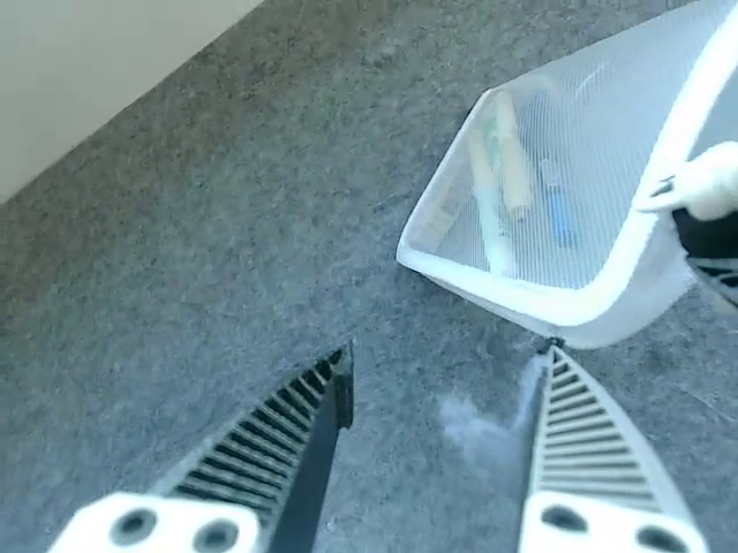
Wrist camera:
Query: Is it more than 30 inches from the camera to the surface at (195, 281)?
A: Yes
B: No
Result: B: No
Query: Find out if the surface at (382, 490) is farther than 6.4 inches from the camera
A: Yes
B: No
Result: A: Yes
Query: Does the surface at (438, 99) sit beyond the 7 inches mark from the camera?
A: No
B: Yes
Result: B: Yes
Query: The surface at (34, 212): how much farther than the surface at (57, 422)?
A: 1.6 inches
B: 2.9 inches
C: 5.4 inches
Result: B: 2.9 inches
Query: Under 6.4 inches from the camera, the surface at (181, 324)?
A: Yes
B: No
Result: B: No
